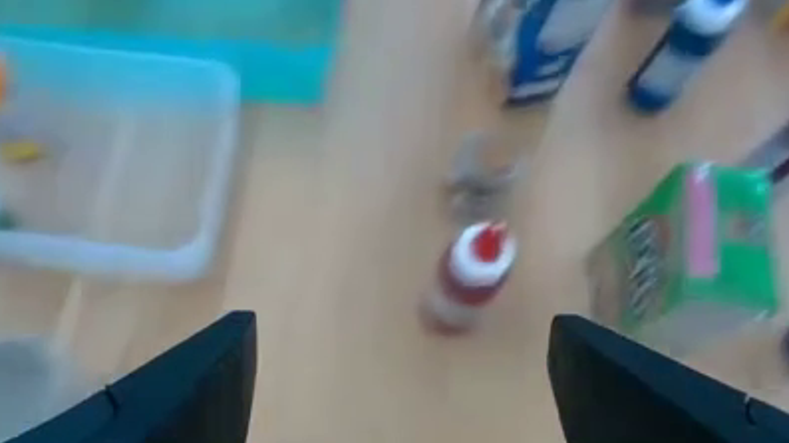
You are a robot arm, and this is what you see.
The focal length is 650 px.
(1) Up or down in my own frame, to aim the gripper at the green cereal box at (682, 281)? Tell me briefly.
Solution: You'd move down.
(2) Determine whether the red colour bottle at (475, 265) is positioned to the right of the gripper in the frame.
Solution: Yep
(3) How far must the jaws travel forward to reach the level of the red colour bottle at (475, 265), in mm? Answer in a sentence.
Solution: In the gripper's forward direction, the gap from the tips to the red colour bottle at (475, 265) measures 187 mm.
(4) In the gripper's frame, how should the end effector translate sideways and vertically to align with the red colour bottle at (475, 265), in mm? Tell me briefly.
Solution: Move 53 mm right and 66 mm down.
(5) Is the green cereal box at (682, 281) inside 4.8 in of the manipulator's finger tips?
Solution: Nope
